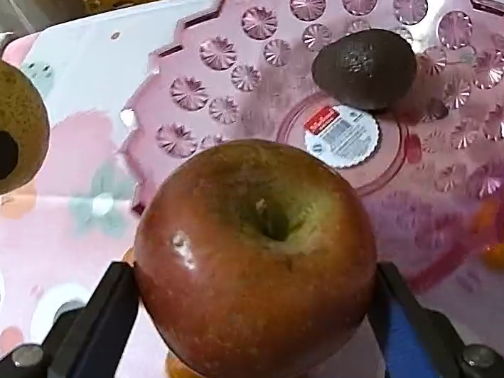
Which side of the dark avocado do I nudge, left or right, so it ends up farther from the middle of the image?
Answer: Left.
To slide the red apple away from the dark avocado, which way should I push it, right or left, from the camera's view?
Answer: Left.
If objects were handed over in order from the top of the image to the bottom, which of the dark avocado or the red apple would be handed over last?
Answer: The red apple.
Would lifting the cartoon-print cloth @ (11, 260) straight up in the picture leave it on the left side of the image?
Answer: Yes.
If you slide a card upward over the picture from the bottom, which of the dark avocado or the red apple disappears later?
Answer: The dark avocado.
